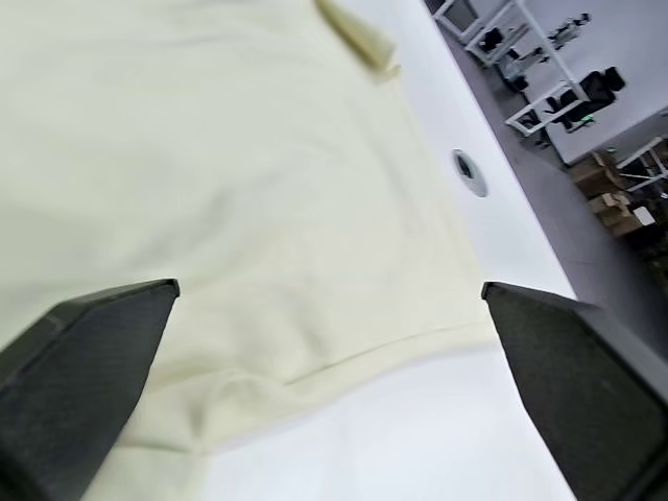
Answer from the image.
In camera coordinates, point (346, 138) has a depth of 22.1 centimetres.
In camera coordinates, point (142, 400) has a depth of 9.1 centimetres.
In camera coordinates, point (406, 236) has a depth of 21.7 centimetres.
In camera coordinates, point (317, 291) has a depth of 15.0 centimetres.
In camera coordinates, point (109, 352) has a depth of 6.7 centimetres.
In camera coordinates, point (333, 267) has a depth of 16.3 centimetres.
